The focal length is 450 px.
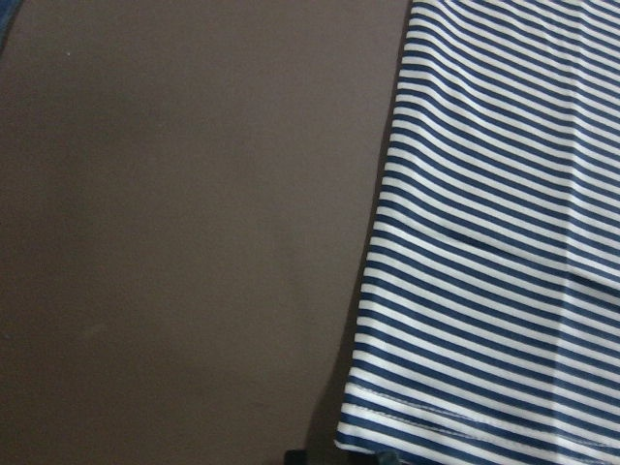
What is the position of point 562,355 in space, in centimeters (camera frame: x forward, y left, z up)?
(18.3, -10.3, -4.9)

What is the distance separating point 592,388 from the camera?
0.18m

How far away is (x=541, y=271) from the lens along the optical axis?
19.0 cm

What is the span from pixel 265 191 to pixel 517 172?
111mm

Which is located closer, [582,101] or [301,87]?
[301,87]

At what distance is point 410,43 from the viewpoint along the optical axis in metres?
0.20

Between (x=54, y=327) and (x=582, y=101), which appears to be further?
(x=582, y=101)

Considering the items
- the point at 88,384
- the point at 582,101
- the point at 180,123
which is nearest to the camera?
the point at 88,384

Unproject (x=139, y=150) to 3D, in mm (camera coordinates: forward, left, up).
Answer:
(174, 66, 33)

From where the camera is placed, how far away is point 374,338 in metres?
0.17

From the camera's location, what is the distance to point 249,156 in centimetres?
18.0

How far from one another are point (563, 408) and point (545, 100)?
135mm

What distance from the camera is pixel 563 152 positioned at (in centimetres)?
20.4

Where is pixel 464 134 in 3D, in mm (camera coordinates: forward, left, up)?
(198, -68, 44)

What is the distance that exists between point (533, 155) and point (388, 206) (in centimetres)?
7.4

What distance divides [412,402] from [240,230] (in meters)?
0.09

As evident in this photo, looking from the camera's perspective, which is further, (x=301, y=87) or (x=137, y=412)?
(x=301, y=87)

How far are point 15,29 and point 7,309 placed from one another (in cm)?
11.0

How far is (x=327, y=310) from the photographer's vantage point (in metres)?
0.17

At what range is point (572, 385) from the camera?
181mm

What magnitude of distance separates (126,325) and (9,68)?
0.11m

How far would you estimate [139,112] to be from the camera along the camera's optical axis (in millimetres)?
178

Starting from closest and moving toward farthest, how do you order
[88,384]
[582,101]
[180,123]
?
[88,384] < [180,123] < [582,101]
